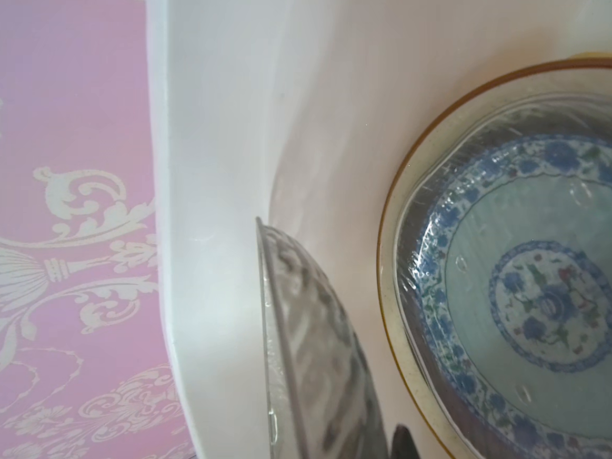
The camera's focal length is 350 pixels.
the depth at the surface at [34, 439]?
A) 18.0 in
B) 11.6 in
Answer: A
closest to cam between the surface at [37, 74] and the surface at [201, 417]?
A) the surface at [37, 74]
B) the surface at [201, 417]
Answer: B
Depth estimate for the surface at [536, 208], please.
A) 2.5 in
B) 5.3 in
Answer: B
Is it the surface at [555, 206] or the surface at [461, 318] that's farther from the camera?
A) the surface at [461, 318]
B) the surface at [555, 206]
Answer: A
